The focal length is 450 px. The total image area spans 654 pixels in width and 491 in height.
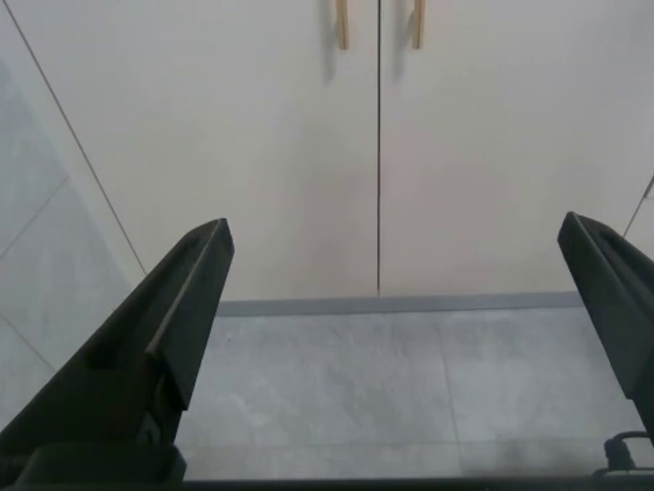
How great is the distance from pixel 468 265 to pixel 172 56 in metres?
0.563

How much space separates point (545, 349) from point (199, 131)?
0.755 meters

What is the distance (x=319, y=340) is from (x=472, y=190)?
1.474ft

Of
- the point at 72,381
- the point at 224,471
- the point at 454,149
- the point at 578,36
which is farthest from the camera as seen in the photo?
the point at 224,471

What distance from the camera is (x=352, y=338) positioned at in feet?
3.002

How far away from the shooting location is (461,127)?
1.927 feet

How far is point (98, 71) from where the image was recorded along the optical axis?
0.550 m

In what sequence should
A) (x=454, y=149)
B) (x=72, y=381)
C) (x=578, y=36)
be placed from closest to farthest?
(x=72, y=381) → (x=578, y=36) → (x=454, y=149)

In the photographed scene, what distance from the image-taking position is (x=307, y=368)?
34.72 inches

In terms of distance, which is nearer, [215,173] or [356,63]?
[356,63]

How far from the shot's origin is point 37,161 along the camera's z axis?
0.589m

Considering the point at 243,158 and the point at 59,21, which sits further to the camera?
the point at 243,158

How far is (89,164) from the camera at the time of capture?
64.3 cm

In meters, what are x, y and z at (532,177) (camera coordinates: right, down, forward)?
(0.310, -0.102, 0.639)

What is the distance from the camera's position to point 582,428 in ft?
2.459

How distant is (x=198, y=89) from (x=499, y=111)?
1.271 ft

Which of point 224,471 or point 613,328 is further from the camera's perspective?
point 224,471

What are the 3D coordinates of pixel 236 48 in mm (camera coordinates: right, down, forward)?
(-104, -230, 526)

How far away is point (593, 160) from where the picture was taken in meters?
0.611

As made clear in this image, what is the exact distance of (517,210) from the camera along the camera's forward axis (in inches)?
26.97

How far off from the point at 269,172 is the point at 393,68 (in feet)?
0.744

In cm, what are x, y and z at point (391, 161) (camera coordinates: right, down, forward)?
(9.5, -12.0, 62.9)

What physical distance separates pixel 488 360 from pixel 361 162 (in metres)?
0.494
